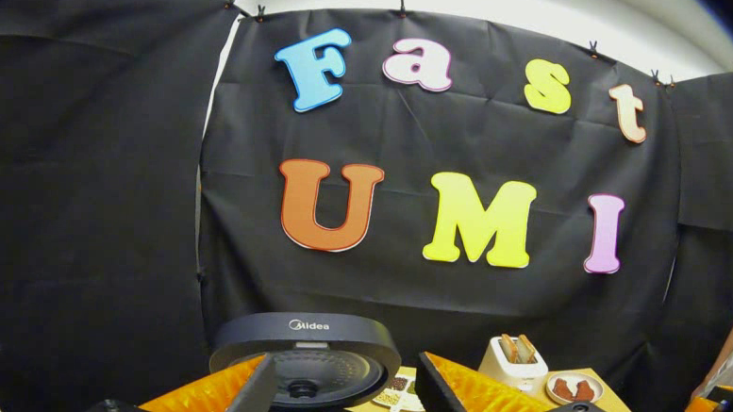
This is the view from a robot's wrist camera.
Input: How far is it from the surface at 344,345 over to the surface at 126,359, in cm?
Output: Roughly 88.2 cm
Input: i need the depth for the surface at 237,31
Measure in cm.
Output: Roughly 92.2 cm
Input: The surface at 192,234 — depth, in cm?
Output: Roughly 86.4 cm
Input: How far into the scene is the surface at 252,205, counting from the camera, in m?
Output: Roughly 0.905 m
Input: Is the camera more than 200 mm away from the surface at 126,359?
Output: Yep
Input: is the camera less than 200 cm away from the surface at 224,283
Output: Yep
